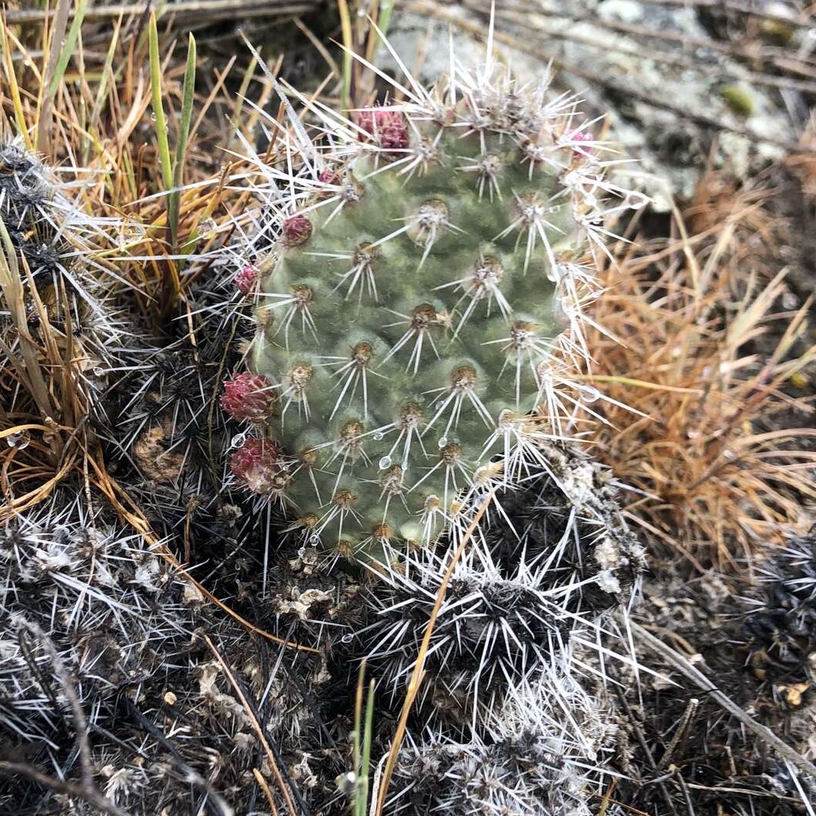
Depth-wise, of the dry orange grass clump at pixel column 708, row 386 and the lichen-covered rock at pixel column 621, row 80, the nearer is the dry orange grass clump.
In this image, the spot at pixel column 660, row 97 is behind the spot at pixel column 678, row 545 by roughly 8.3 cm.
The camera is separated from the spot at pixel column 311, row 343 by 26.0 cm.
